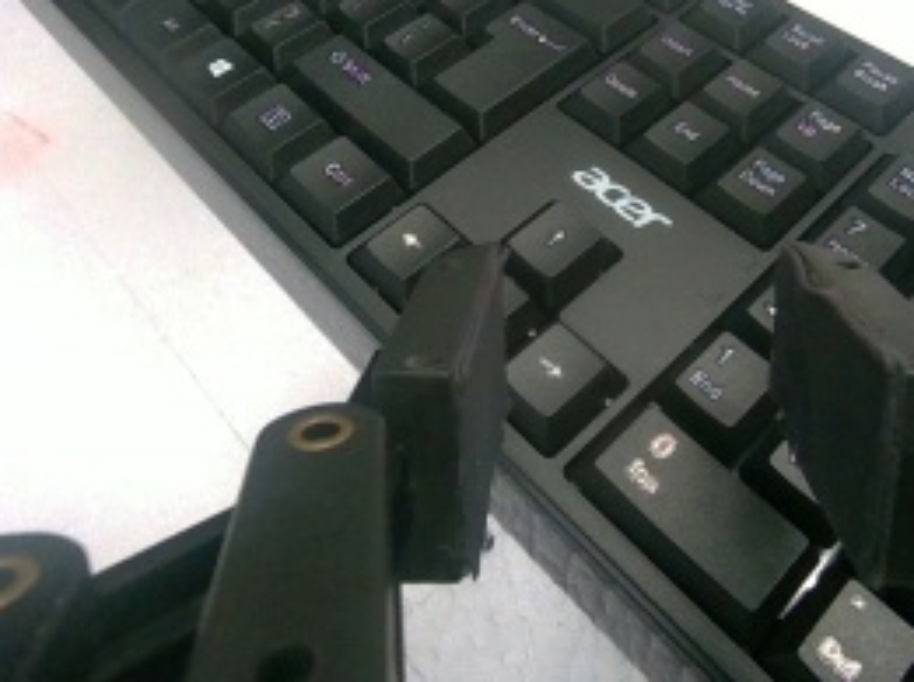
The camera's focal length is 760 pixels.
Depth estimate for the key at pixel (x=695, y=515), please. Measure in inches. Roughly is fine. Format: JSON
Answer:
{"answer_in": 4}
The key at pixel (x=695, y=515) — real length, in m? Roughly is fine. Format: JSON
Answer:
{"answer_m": 0.03}
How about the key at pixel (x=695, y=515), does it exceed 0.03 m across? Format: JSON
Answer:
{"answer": false}
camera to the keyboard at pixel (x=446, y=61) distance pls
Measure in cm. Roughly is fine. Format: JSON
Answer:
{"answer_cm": 18}
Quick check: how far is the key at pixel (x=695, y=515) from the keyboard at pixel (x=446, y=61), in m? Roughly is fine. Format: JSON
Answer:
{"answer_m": 0.12}
